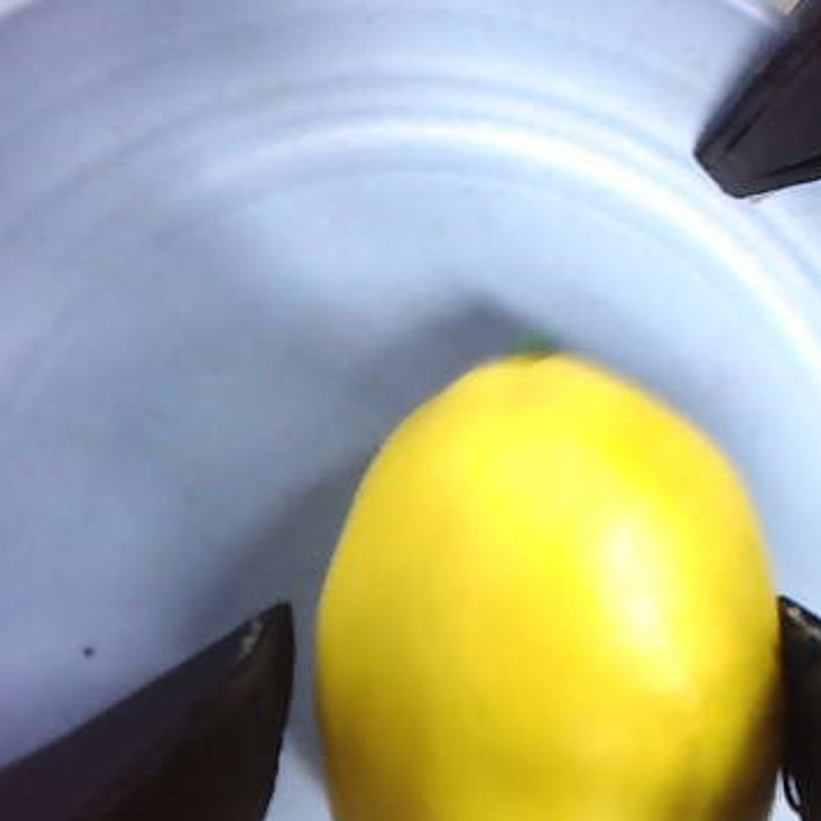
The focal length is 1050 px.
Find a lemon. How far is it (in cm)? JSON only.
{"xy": [553, 706], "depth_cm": 10.9}
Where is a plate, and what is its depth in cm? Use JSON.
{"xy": [135, 249], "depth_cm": 15.7}
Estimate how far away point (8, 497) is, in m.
0.15
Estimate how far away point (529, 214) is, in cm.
17.5
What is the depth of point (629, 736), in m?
0.11
